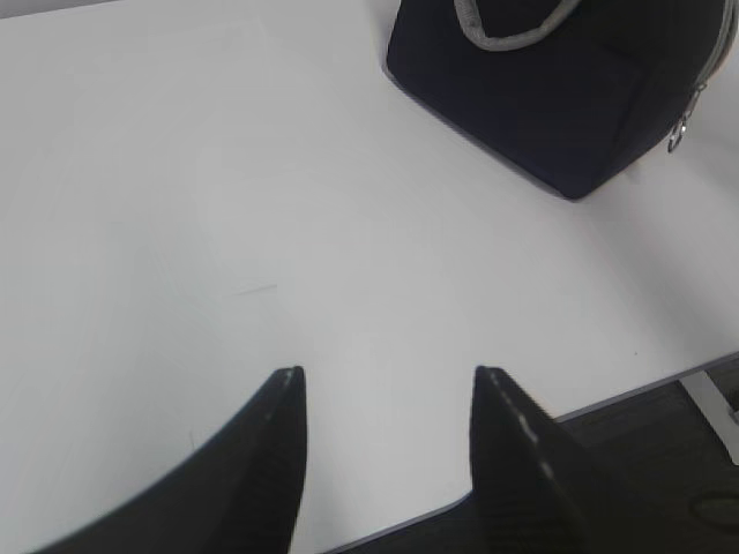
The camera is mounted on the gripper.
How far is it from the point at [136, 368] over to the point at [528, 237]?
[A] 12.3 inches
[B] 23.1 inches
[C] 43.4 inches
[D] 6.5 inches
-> A
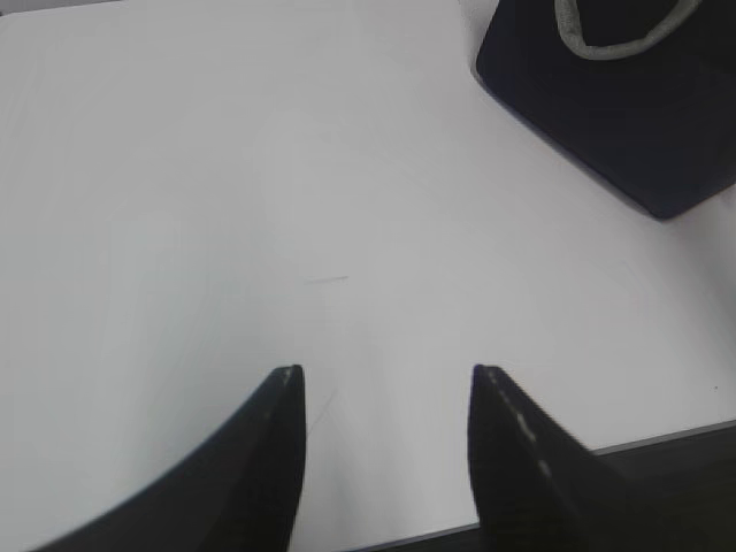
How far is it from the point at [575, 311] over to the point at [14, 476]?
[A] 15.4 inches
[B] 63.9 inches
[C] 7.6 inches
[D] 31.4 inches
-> A
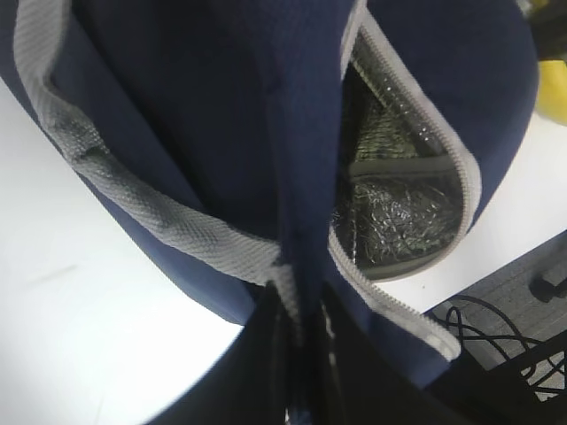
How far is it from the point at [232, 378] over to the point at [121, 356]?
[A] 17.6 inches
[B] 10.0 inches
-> B
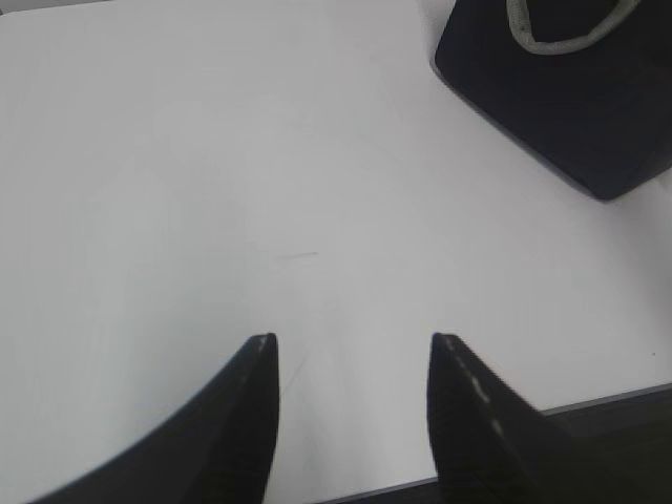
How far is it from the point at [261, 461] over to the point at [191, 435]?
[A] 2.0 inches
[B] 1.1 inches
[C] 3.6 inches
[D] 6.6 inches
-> B
